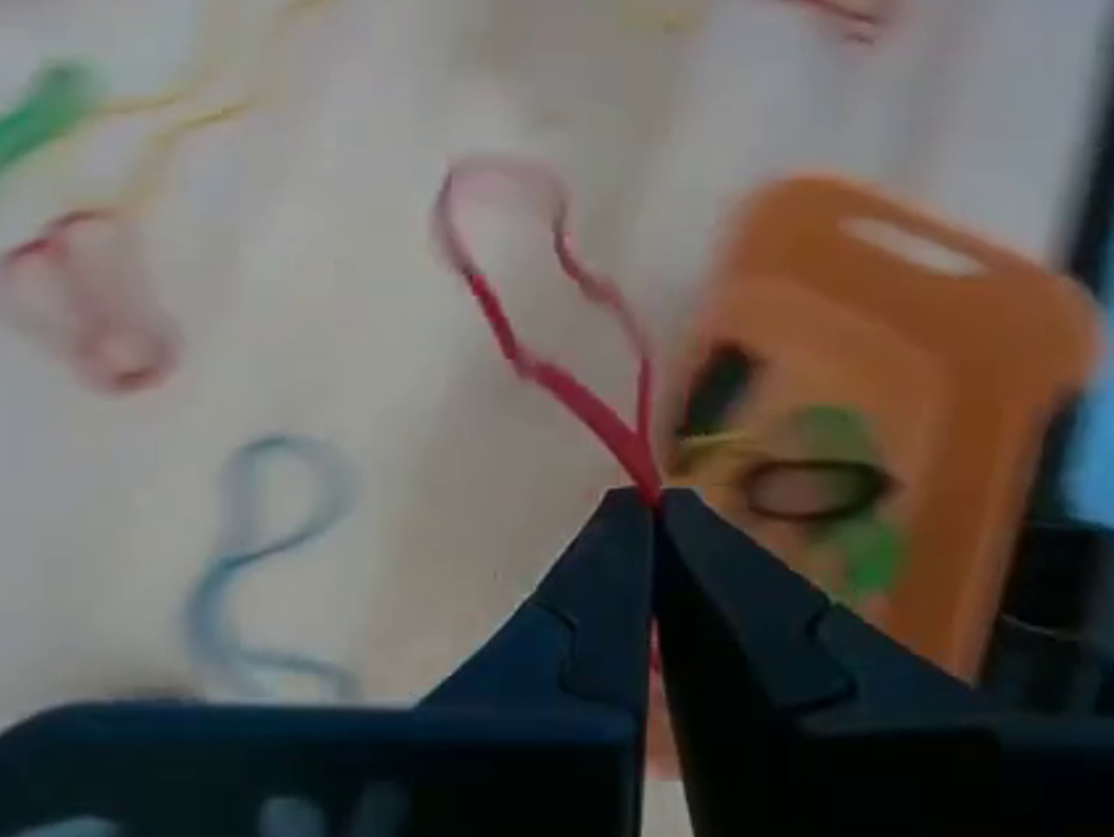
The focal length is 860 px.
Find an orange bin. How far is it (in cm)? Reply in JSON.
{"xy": [890, 352], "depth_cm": 36.1}
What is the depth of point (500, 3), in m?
0.372
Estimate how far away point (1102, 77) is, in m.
0.407
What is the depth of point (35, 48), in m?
0.342
